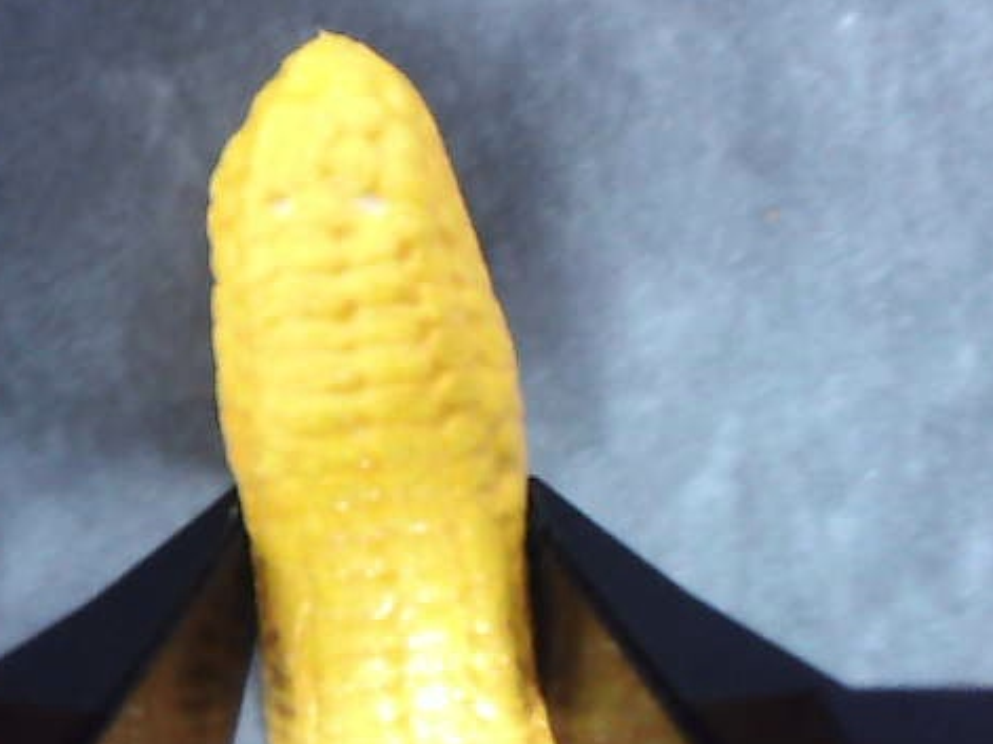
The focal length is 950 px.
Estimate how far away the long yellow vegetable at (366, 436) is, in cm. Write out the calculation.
Physical size ≈ 3.9 cm
Edge pixels: (228, 454), (520, 417)
Apparent size = √((520 − 228)² + (454 − 417)²) = 294 px
Distance = focal length × physical size ÷ apparent size = 950 × 3.9 ÷ 294 = 12.6 cm
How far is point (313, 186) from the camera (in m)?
0.117
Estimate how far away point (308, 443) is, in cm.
11.8
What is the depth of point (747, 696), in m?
0.093
